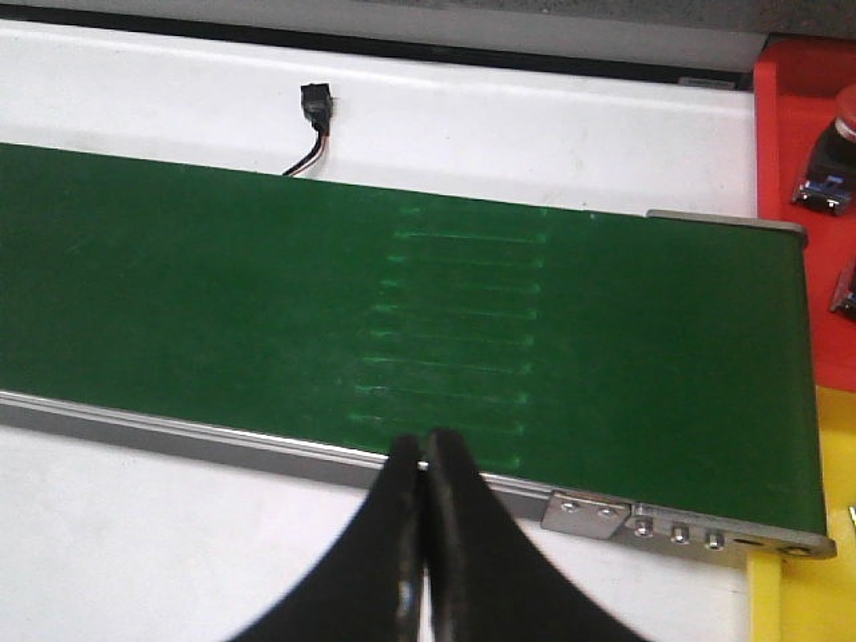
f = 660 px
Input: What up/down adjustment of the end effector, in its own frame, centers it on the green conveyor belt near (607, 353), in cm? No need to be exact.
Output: Move 6 centimeters down.
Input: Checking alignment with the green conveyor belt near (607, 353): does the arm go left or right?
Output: I'm going with right.
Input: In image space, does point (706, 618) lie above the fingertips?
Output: No.
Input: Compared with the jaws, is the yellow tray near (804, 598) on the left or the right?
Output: Right for the yellow tray near (804, 598).
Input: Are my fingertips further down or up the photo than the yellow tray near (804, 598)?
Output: In the photo, the fingertips appear further up.
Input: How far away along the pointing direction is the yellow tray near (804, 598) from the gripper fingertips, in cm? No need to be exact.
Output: 15 centimeters forward.
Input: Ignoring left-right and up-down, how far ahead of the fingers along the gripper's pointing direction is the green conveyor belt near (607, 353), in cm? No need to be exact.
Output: 18 centimeters ahead.
